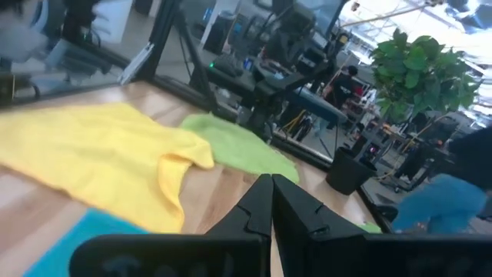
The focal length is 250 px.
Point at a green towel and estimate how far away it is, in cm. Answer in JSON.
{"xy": [241, 151], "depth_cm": 60.5}
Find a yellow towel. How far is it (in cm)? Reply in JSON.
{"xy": [96, 150], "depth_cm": 35.4}
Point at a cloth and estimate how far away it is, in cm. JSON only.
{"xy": [98, 224], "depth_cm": 25.5}
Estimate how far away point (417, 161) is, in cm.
425.3
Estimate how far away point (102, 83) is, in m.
0.579
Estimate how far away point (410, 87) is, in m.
0.529
